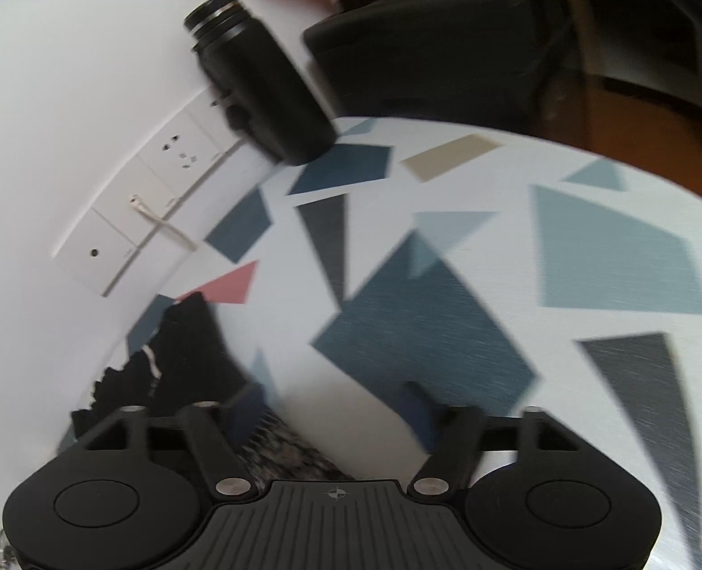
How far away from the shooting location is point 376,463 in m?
0.168

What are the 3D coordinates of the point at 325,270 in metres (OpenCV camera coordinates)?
(-0.021, -0.012, 0.278)

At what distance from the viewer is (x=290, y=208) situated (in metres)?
0.364

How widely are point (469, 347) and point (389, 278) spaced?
0.081 metres

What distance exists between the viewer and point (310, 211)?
34.1 centimetres

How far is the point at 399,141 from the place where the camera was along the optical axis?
0.346 m

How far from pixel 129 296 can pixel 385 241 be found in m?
0.361

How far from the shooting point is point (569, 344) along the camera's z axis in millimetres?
155

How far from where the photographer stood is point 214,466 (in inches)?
2.32

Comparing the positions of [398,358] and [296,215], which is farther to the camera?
[296,215]

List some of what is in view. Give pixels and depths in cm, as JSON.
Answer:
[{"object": "black bottle", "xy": [263, 89], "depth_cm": 33.4}]

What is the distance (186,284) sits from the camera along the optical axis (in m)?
0.384

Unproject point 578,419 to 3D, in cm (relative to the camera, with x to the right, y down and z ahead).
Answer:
(11.5, 6.4, 13.0)

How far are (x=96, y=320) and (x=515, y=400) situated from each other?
1.617ft

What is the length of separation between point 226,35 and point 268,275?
0.273 m

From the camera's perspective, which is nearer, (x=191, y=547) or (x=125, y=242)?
(x=191, y=547)

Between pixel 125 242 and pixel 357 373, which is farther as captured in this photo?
pixel 125 242

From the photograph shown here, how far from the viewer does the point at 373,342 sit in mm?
216
